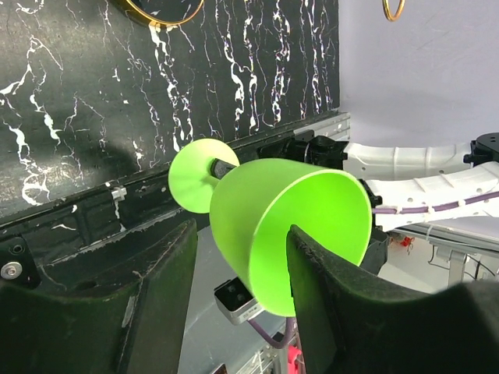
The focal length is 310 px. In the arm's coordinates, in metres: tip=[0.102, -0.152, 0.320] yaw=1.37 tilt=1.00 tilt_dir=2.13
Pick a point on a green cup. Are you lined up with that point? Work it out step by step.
Green cup: at (267, 195)
Where the gripper would land, going straight down: (240, 227)
Gap right in the picture ≈ 0.010 m
Gap up in the picture ≈ 0.015 m
Picture right, in the arm's axes = (cos(yaw), sin(yaw)) = (cos(1.37), sin(1.37)) = (0.199, 0.980)
Picture up, in the arm's axes = (-sin(yaw), cos(yaw)) = (-0.980, 0.199)
Move = gap right × picture right + gap up × picture up = 0.010 × (0.199, 0.980) + 0.015 × (-0.980, 0.199) = (-0.013, 0.013) m
New position = tip + move = (0.102, -0.152) + (-0.013, 0.013) = (0.089, -0.139) m
Distance to move = √((-0.013)² + 0.013²) = 0.018 m
Lined up (within 0.02 m)? 0.018 < 0.02, so yes
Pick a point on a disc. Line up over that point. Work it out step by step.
Disc: at (191, 182)
Where the gripper would land, going straight down: (240, 227)
Gap right in the picture ≈ 0.075 m (measured in the arm's xy plane; from this camera angle, the point appears left of the landing spot)
Gap up in the picture ≈ -0.011 m (measured in the arm's xy plane; from this camera angle, the point appears above the landing spot)
Picture right, in the arm's axes = (cos(yaw), sin(yaw)) = (cos(1.37), sin(1.37)) = (0.199, 0.980)
Picture up, in the arm's axes = (-sin(yaw), cos(yaw)) = (-0.980, 0.199)
Move = gap right × picture right + gap up × picture up = 0.075 × (0.199, 0.980) + (-0.011) × (-0.980, 0.199) = (0.026, 0.071) m
New position = tip + move = (0.102, -0.152) + (0.026, 0.071) = (0.128, -0.081) m
Distance to move = √(0.026² + 0.071²) = 0.076 m
Lined up before the move (within 0.02 m)? 0.076 ≥ 0.02, so no
